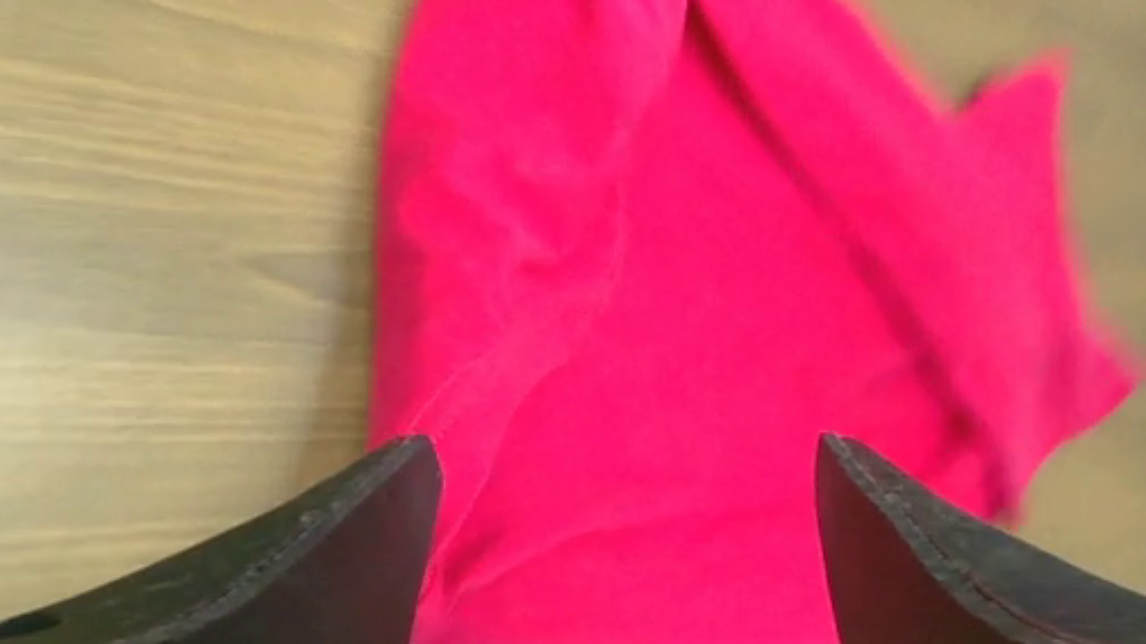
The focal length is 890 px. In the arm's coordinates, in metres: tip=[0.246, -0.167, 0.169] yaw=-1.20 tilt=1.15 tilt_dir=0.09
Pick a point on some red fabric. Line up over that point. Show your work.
Red fabric: at (692, 240)
Going straight down, the gripper lands at: (379, 482)
Gap right in the picture ≈ 0.116 m
Gap up in the picture ≈ 0.098 m
Picture right, in the arm's axes = (cos(yaw), sin(yaw)) = (cos(-1.20), sin(-1.20)) = (0.362, -0.932)
Picture up, in the arm's axes = (-sin(yaw), cos(yaw)) = (0.932, 0.362)
Move = gap right * picture right + gap up * picture up = 0.116 * (0.362, -0.932) + 0.098 * (0.932, 0.362) = (0.133, -0.073) m
Target = tip + move = (0.246, -0.167) + (0.133, -0.073) = (0.379, -0.240) m
Distance to move = sqrt(0.133^2 + (-0.073)^2) = 0.152 m
Already lined up (within 0.02 m)? 0.152 >= 0.02, so no
